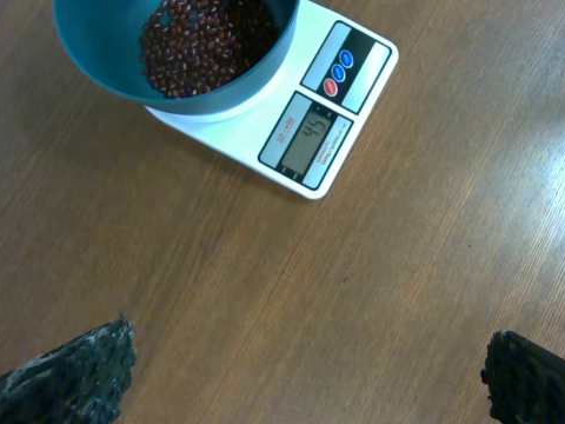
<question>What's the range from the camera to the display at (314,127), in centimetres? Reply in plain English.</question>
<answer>The display at (314,127) has a depth from the camera of 31.6 centimeters.</answer>
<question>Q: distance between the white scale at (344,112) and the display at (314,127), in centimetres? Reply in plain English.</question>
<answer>The estimated distance from the display at (314,127) to the white scale at (344,112) is 2.8 centimeters.</answer>
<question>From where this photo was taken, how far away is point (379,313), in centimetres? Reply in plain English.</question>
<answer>The camera sees point (379,313) at a depth of 30.2 centimeters.</answer>
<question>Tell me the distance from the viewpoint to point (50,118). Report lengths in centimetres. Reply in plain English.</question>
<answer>Seen from the camera, point (50,118) lies at a depth of 37.2 centimeters.</answer>
